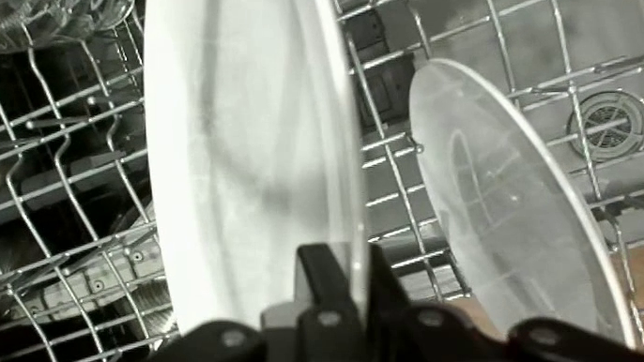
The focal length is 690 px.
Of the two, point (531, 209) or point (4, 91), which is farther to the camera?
point (4, 91)

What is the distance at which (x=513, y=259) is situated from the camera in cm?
39.1

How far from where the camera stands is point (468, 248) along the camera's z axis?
43.8 centimetres

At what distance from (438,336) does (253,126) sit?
0.357 ft

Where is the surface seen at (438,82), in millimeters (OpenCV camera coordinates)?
(56, -48, 358)

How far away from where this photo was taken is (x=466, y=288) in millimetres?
479

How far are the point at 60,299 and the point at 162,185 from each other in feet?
1.00

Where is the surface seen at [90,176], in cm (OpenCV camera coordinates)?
(-15.8, -0.3, 45.5)

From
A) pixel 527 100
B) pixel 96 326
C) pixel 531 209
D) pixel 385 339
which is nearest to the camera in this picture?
pixel 385 339

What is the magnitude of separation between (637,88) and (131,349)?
60.6 centimetres

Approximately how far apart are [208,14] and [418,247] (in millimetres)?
291

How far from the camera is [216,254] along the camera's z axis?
246mm

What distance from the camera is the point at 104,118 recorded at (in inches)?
18.55

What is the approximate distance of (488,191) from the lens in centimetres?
38.1

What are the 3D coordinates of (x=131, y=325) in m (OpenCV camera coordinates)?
(-0.148, 0.113, 0.517)

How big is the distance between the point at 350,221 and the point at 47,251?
380mm

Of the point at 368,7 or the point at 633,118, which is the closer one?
the point at 368,7

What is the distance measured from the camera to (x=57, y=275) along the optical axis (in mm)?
483

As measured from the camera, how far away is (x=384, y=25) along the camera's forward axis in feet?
1.49

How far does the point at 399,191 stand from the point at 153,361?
1.184 feet

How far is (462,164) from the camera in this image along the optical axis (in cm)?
39.2

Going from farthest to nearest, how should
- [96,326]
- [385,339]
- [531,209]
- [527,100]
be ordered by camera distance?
[96,326]
[527,100]
[531,209]
[385,339]
